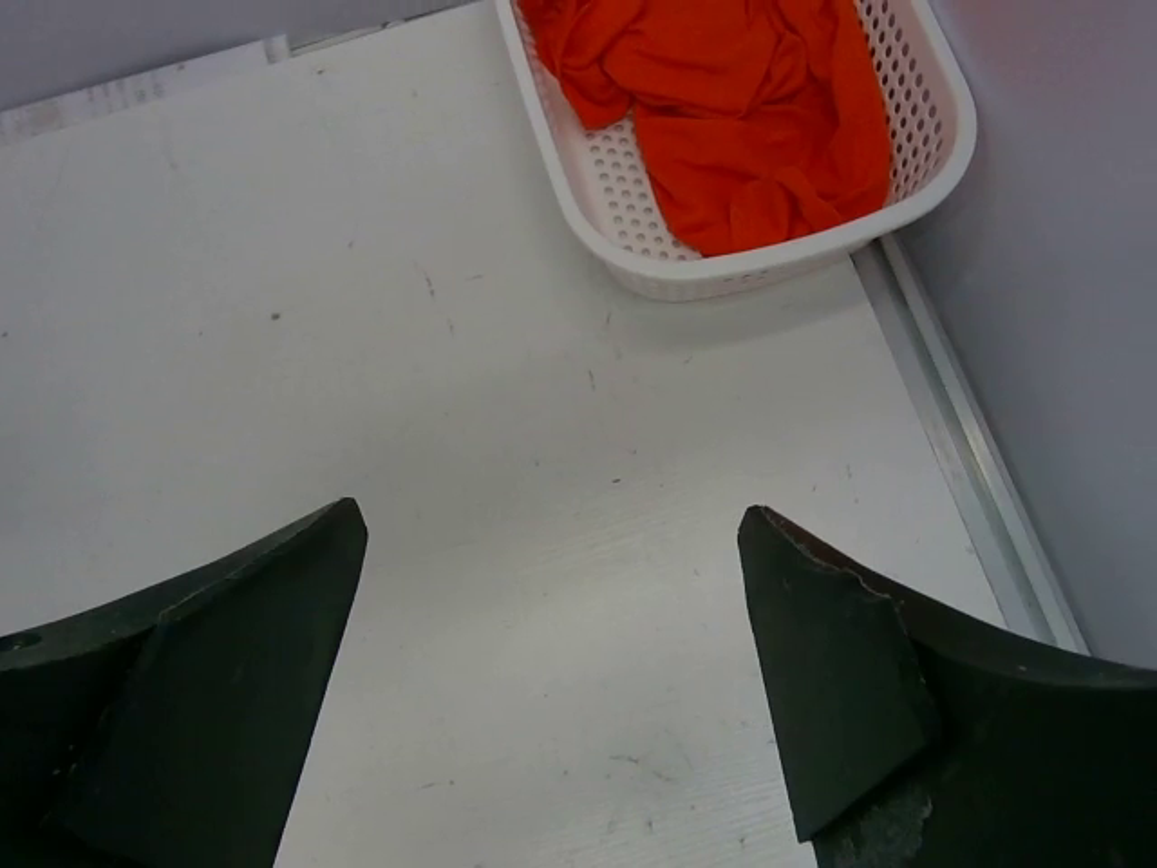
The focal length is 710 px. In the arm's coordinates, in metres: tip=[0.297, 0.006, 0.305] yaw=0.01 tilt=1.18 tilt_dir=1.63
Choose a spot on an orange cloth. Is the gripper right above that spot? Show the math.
Orange cloth: pixel (752, 94)
Going straight down, the gripper lands at: (622, 610)
Error right in the picture ≈ 0.091 m
Error up in the picture ≈ 0.328 m
Picture right, in the arm's axes = (cos(yaw), sin(yaw)) = (cos(0.01), sin(0.01)) = (1.000, 0.010)
Picture up, in the arm's axes = (-sin(yaw), cos(yaw)) = (-0.010, 1.000)
Move = error right * picture right + error up * picture up = 0.091 * (1.000, 0.010) + 0.328 * (-0.010, 1.000) = (0.088, 0.329) m
Goal = tip + move = (0.297, 0.006) + (0.088, 0.329) = (0.385, 0.335) m
Length of the move = sqrt(0.088^2 + 0.329^2) = 0.341 m
Lined up (within 0.02 m)? 0.341 >= 0.02, so no
